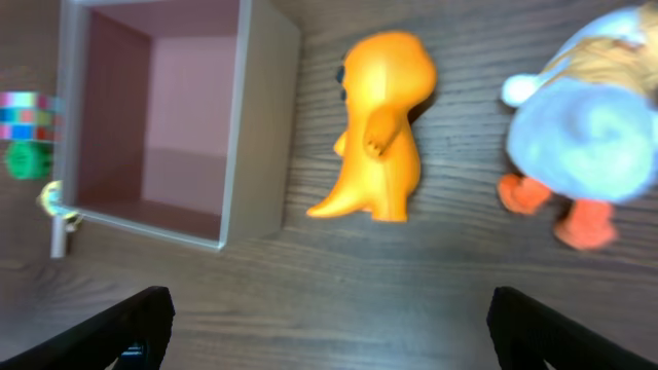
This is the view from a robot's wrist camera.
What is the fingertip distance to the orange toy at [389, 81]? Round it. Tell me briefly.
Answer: Measured from the fingertips, the orange toy at [389, 81] is 7 inches away.
